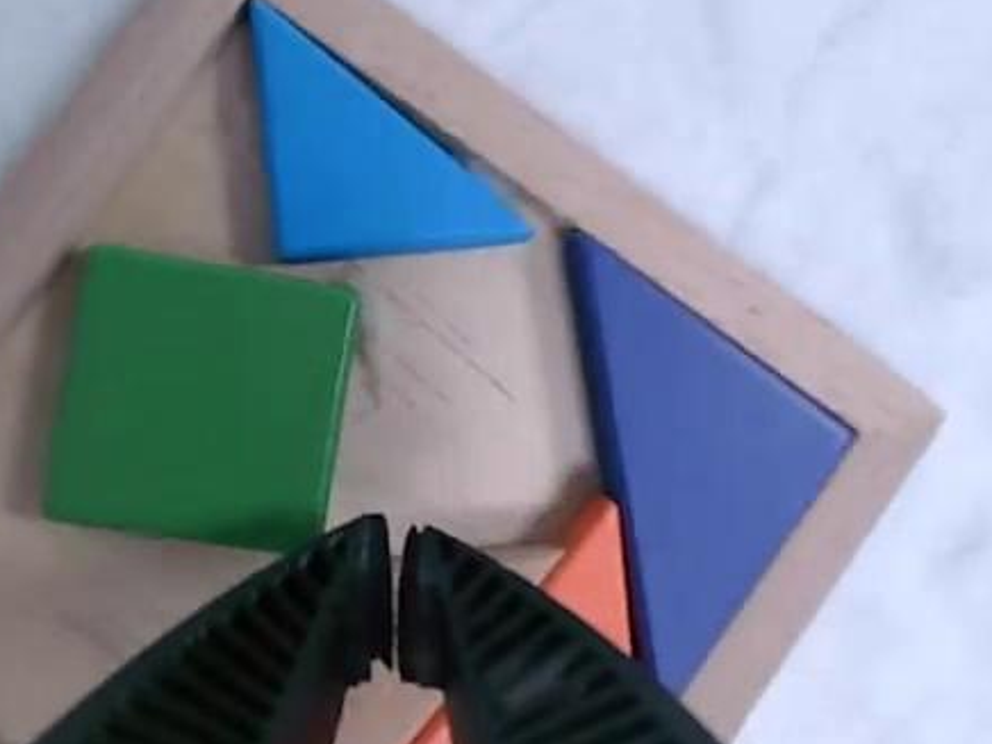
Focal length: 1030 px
> Name the side of the green square where the dark blue triangle at [717, 453] isn't, left or right.
left
> Going straight to the dark blue triangle at [717, 453] from the green square, does the wrist move toward the image's right or left side?
right
